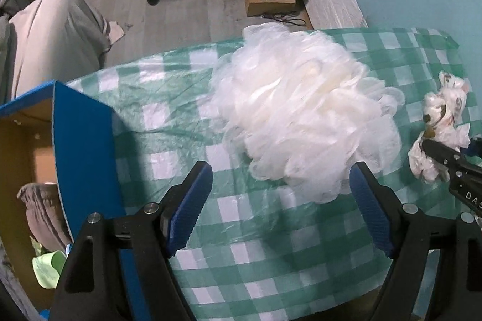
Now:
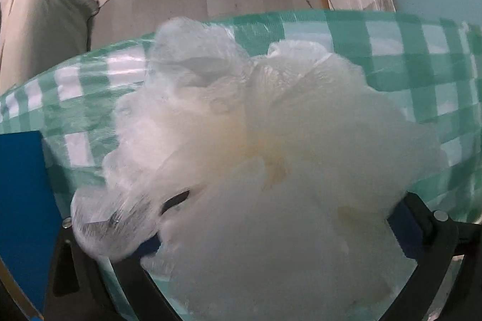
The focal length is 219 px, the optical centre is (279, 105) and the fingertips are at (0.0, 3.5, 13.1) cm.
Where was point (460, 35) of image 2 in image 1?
[409, 36]
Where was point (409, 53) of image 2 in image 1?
[371, 49]
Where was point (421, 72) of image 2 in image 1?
[381, 60]
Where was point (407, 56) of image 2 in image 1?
[370, 51]
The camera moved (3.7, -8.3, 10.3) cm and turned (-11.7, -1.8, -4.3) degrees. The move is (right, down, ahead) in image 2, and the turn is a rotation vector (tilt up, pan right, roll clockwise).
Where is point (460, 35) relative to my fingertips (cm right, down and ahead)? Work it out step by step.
Same point in image 1: (409, 36)
Lens distortion: too large to triangulate
Depth ≈ 17.6 cm
Right of the camera ≈ 20.5 cm
Down from the camera ≈ -8.0 cm
Offset = (right, down, depth) − fingertips = (20.5, -8.0, 17.6) − (0.0, 3.5, 13.1) = (20.5, -11.5, 4.5) cm
Would the fingertips close on that exact spot? no
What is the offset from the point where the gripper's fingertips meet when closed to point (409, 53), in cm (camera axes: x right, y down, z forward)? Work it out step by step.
Same point in image 1: (371, 49)
Lens distortion: noticeable, but triangulation still works here
Without the rotation = (371, 49) rotated by (11.7, 1.8, 4.3) degrees = (393, 5)
Disparity in y = 5 − 53 = -48 px
Pixels from centre = 5 − 105 = -100 px
Depth = (focal length × move down − pixels from centre × move ahead) ÷ disparity = (219 × (-8.3) − (-100) × 10.3) ÷ (-48) = (-1817.7 − (-1030)) ÷ (-48) = -787.7 ÷ (-48) = 16.4 cm
Right of the camera ≈ 11.3 cm
Down from the camera ≈ -4.6 cm
Offset = (right, down, depth) − fingertips = (11.3, -4.6, 16.4) − (0.0, 3.5, 13.1) = (11.3, -8.1, 3.3) cm
Would the fingertips close on that exact spot? no
